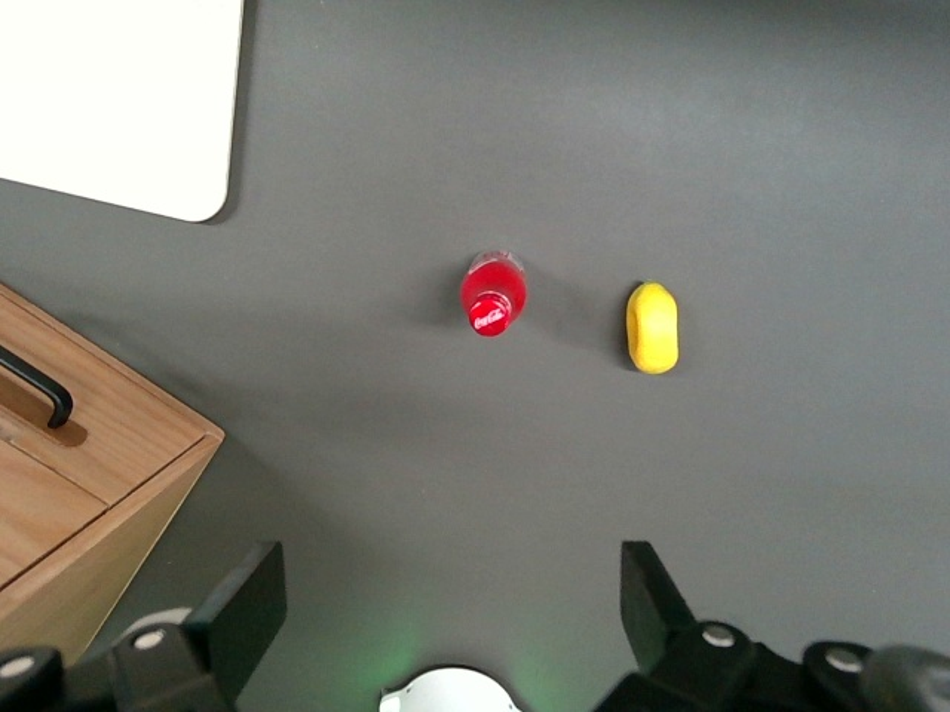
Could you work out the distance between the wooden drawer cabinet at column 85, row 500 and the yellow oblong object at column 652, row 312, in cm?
approximately 48 cm
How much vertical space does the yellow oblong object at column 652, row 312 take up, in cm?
approximately 5 cm
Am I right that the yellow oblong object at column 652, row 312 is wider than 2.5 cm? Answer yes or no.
yes
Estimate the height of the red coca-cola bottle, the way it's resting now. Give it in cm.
approximately 18 cm
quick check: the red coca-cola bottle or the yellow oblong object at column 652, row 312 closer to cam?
the red coca-cola bottle
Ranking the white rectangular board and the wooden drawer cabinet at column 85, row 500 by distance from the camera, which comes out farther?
the white rectangular board
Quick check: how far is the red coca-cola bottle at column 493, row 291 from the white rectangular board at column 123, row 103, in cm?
approximately 40 cm
